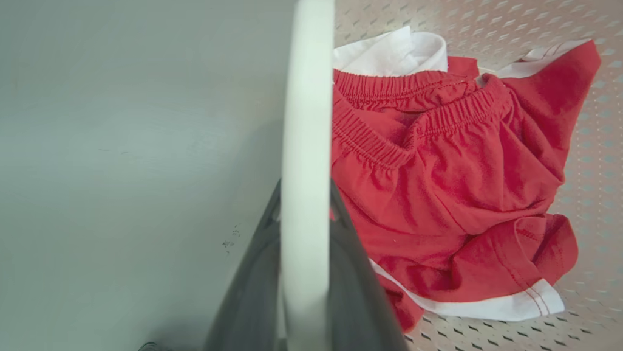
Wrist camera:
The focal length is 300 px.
additional distance the surface at (54, 174) beyond the red clothes at (448, 172):
4 inches
additional distance the surface at (148, 39) beyond the surface at (391, 185):
4 inches
additional distance the surface at (163, 48) beyond the surface at (490, 160):
4 inches
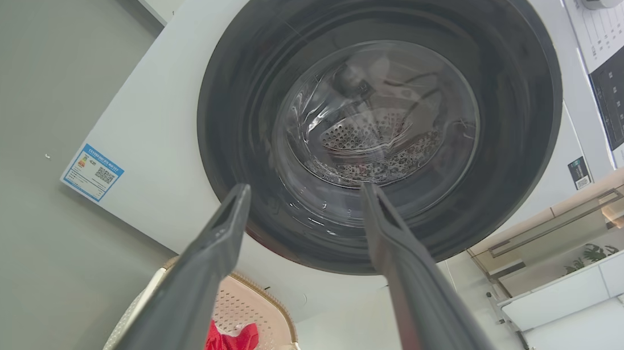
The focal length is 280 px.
additional distance the basket at (249, 312) beyond the surface at (46, 310):
6 inches
